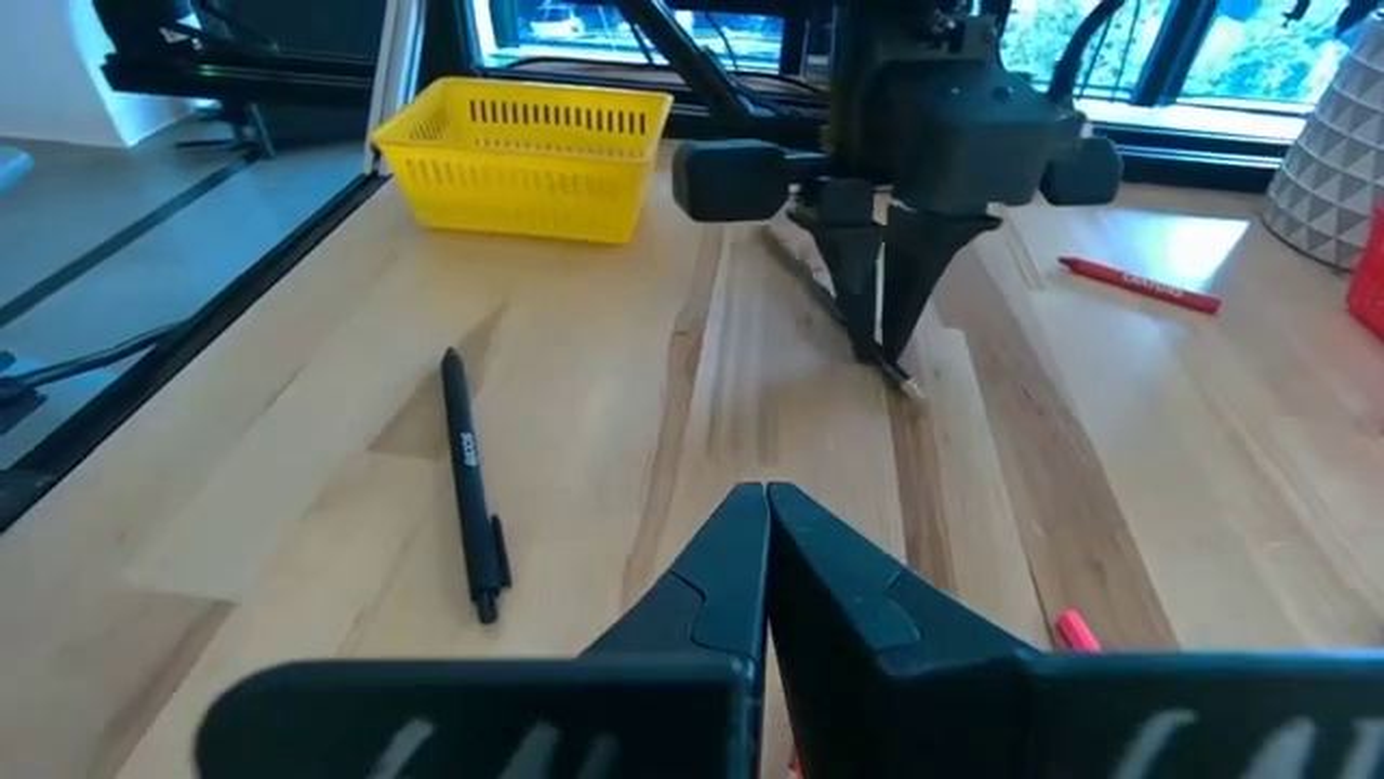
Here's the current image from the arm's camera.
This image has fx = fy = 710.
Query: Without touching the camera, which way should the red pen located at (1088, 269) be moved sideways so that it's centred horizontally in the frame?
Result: left
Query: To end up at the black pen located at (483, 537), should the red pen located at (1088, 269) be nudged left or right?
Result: left
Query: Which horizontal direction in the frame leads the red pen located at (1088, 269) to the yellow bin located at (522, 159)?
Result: left
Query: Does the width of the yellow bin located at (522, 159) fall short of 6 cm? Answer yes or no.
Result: no
